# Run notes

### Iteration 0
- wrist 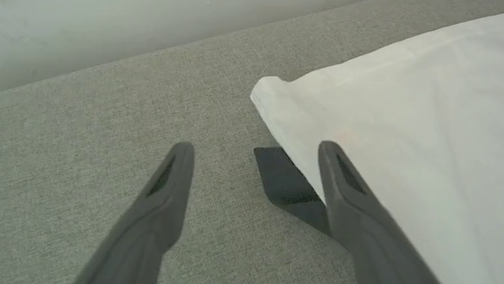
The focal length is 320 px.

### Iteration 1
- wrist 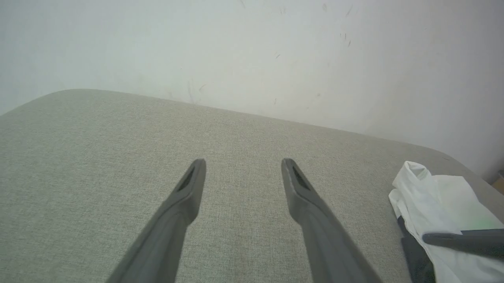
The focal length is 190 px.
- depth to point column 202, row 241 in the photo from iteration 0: 189mm
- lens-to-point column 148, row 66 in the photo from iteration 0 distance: 249mm
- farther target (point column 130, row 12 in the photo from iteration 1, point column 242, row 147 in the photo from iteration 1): point column 130, row 12 in the photo from iteration 1
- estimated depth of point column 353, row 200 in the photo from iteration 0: 80mm
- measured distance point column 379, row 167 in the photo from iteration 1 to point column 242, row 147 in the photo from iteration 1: 255mm
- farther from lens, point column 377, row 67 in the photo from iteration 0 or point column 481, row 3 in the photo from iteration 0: point column 481, row 3 in the photo from iteration 0
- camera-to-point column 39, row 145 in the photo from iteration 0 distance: 217mm
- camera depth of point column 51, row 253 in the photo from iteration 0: 186mm
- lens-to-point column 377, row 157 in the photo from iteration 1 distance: 390mm
